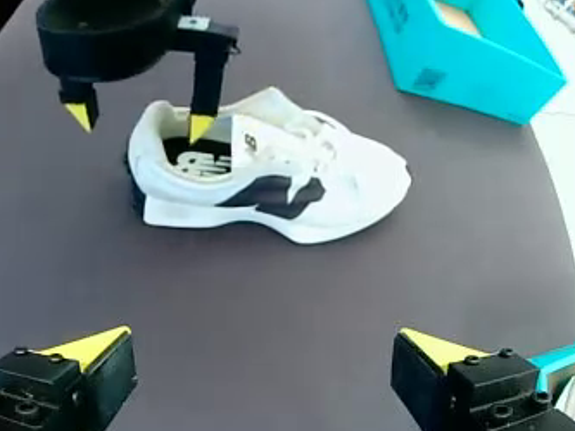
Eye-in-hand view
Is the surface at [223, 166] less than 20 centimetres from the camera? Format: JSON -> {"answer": false}
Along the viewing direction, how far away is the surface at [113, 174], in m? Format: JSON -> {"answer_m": 0.355}
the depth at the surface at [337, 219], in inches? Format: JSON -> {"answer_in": 14.0}
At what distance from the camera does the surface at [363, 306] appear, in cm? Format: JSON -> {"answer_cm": 36.5}
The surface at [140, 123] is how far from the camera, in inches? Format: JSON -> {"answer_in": 10.8}
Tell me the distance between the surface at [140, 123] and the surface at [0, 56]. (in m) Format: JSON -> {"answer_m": 0.361}
